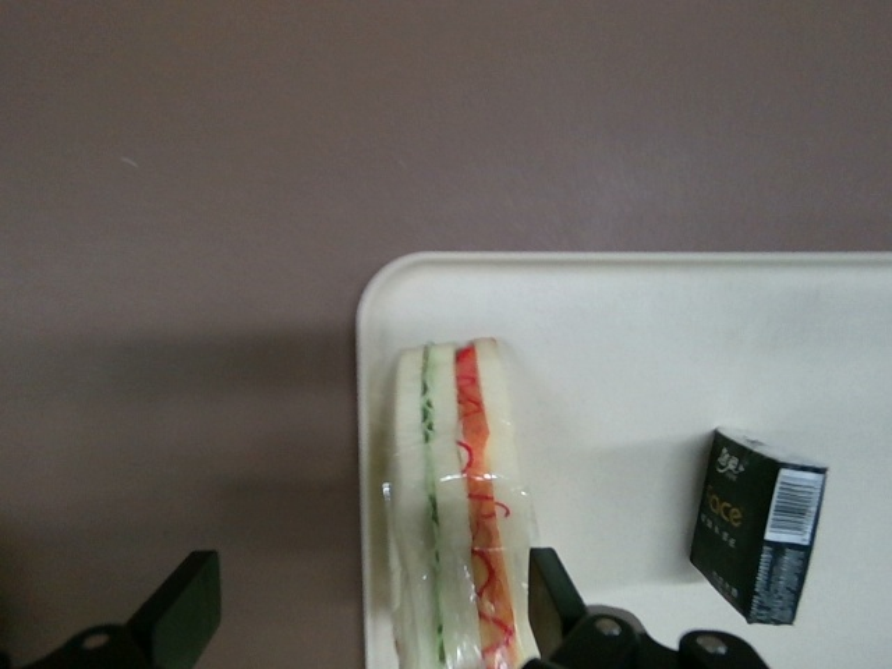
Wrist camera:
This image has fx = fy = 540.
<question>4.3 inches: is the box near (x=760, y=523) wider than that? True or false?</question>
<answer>False</answer>
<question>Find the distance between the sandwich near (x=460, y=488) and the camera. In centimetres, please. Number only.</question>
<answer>21.6</answer>
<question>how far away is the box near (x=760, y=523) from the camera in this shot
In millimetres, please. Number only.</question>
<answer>237</answer>
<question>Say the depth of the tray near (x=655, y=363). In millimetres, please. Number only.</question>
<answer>278</answer>
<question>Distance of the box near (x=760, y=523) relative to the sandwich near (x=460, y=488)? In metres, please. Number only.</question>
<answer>0.136</answer>
